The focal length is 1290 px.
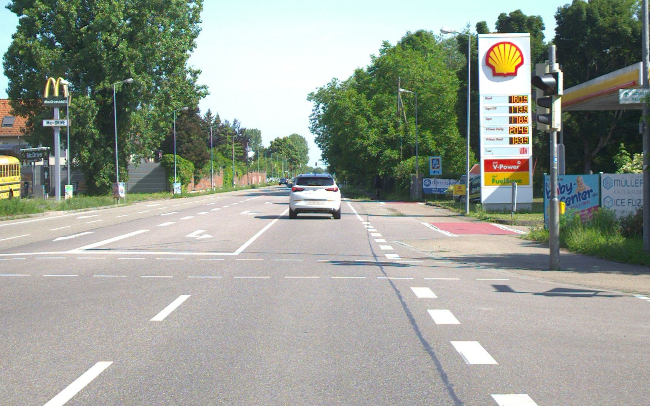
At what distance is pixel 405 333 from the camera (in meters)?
12.7

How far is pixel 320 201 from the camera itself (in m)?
44.8

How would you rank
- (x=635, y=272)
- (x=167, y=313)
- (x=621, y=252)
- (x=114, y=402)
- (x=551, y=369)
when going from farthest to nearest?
(x=621, y=252) > (x=635, y=272) > (x=167, y=313) > (x=551, y=369) > (x=114, y=402)

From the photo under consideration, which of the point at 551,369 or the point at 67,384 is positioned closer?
the point at 67,384

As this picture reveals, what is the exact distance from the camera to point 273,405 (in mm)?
8597

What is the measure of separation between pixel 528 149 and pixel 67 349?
135 ft

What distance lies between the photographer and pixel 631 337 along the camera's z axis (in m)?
12.4

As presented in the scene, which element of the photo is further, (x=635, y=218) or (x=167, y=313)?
(x=635, y=218)

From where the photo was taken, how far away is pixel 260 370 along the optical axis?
10115 mm

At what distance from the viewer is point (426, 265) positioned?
21992mm

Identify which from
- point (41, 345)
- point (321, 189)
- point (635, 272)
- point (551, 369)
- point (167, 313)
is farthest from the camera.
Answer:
point (321, 189)

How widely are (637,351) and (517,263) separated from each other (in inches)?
462

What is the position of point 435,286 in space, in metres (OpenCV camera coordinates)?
(1.54, 1.16, 18.05)

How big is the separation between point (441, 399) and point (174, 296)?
309 inches

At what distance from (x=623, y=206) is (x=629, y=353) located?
21935mm

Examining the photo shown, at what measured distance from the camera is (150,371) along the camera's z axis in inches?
401

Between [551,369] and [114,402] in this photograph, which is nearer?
[114,402]

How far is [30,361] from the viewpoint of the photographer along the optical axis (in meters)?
10.6

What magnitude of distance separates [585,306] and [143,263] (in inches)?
356

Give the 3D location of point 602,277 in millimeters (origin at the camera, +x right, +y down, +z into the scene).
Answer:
(4313, 1146, 20179)

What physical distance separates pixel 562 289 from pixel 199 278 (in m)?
5.20

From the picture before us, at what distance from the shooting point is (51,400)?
28.7 feet

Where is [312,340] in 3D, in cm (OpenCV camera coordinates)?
(-12, 126, 1195)
